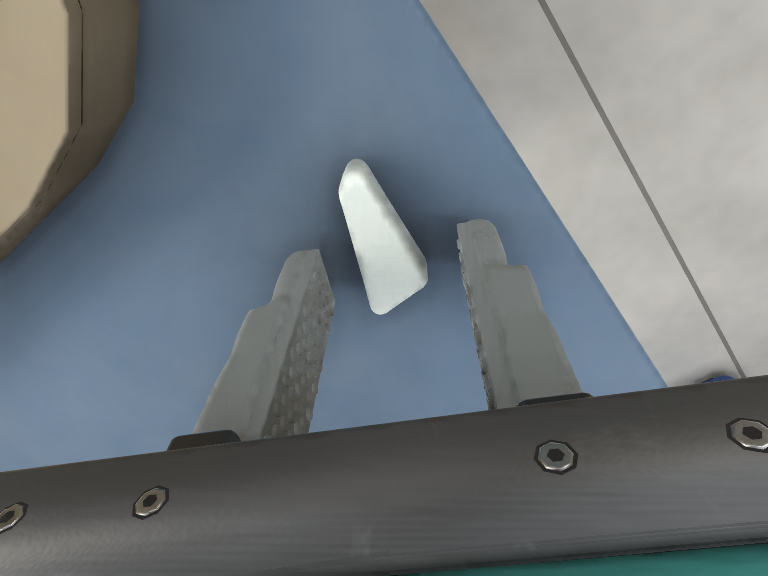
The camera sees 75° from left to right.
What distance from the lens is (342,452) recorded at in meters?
0.064

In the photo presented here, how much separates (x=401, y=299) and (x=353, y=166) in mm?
42

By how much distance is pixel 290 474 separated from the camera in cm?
6.3

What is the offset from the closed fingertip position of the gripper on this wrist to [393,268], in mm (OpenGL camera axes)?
(0, -1, 5)

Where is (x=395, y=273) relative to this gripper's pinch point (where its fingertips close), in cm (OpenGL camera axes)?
(0.1, -0.3, 0.4)

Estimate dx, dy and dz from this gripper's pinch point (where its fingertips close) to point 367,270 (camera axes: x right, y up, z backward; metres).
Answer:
(-0.008, -0.002, 0.005)

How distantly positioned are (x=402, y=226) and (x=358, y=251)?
0.016m

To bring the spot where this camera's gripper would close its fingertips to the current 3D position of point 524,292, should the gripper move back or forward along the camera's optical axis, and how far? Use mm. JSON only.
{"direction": "back", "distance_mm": 45}

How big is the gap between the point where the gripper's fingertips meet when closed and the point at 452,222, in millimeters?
23

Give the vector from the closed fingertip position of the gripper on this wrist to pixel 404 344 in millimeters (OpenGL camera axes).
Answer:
(5, -27, -27)

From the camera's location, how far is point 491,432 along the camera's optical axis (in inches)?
2.44

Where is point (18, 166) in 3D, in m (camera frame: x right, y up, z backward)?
(-0.084, 0.028, -0.116)

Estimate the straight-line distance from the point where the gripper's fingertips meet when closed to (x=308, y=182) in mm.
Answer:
35

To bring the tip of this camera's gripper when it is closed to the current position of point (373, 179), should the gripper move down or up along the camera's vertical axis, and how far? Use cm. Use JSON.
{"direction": "up", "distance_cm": 2.4}

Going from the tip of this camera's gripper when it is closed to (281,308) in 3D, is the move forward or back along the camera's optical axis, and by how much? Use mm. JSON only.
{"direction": "back", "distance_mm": 30}

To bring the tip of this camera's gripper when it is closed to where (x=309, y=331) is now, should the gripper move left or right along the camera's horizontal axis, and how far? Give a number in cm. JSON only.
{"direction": "left", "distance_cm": 2.2}

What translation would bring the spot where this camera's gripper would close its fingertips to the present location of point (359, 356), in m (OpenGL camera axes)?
(-0.012, -0.032, -0.031)

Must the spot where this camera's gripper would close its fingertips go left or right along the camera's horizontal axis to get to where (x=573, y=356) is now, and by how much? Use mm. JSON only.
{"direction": "right", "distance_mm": 65}

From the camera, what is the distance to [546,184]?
1.024 m

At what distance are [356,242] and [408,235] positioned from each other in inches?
0.69
